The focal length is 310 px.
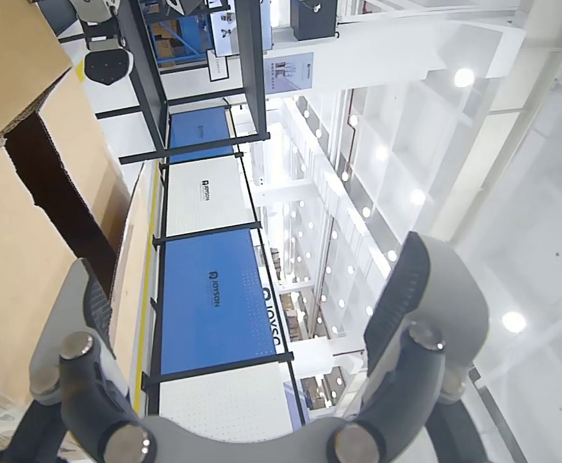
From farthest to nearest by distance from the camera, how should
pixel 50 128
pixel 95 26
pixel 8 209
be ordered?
pixel 95 26, pixel 50 128, pixel 8 209

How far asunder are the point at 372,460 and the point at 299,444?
16mm

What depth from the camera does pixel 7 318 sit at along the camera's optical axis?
16.0 cm

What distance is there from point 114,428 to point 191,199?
348.7 centimetres

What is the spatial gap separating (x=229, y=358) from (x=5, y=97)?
250.2 centimetres

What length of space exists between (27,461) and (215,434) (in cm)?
245.6

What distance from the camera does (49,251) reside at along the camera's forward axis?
202mm

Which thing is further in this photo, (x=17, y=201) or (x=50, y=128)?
(x=50, y=128)

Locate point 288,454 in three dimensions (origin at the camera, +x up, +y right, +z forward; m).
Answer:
(-0.051, 0.001, 0.069)

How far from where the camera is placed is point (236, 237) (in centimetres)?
311.4

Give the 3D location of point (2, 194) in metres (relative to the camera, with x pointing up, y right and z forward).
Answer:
(0.021, -0.166, 0.165)

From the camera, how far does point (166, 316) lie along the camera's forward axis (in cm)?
261.8

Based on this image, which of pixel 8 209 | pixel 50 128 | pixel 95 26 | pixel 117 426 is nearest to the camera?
pixel 117 426

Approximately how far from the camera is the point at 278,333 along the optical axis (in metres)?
2.541

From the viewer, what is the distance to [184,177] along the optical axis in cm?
359.9

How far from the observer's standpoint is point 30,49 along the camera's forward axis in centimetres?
21.7

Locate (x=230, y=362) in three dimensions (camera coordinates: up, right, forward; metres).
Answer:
(-1.055, -0.424, 2.392)

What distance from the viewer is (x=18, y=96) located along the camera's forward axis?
0.193 m

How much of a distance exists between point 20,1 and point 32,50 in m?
0.048

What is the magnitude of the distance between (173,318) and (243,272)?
72.0cm

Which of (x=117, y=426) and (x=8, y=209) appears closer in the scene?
(x=117, y=426)

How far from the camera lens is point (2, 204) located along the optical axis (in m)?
0.165
